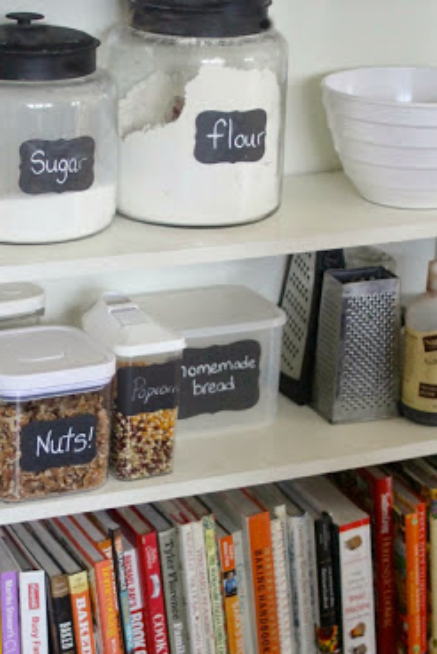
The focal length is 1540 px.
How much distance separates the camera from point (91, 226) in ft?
5.45

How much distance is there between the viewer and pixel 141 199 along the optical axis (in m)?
1.72

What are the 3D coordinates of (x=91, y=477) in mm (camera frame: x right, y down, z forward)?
(-141, 167, 1710)

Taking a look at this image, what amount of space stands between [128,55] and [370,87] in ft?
1.24

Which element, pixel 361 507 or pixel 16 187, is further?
pixel 361 507

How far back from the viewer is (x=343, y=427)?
6.36 ft

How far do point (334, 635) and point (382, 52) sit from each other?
0.75m

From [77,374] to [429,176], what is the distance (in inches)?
18.6

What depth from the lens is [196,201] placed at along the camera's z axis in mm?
1707

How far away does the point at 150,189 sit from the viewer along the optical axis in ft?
5.61

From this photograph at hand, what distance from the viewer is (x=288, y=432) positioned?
1918mm

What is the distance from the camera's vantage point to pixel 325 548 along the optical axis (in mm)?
1926

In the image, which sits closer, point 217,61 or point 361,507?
point 217,61

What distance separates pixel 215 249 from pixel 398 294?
0.35 m

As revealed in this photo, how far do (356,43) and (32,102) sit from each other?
1.77 ft

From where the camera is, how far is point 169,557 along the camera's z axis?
1834 millimetres

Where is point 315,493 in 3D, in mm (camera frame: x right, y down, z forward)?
(124, 212, 1974)

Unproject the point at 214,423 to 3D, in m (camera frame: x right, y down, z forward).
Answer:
(-0.01, 0.12, 1.91)

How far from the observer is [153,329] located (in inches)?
69.6

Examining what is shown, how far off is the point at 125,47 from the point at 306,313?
439 mm
